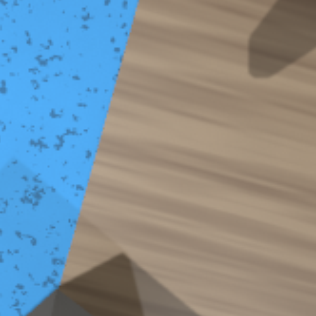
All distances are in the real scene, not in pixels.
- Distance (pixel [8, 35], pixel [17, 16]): 0.7 cm
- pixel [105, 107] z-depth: 24.6 cm
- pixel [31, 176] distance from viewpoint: 25.7 cm
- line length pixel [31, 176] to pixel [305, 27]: 10.6 cm
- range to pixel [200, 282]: 27.5 cm
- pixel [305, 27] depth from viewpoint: 23.3 cm
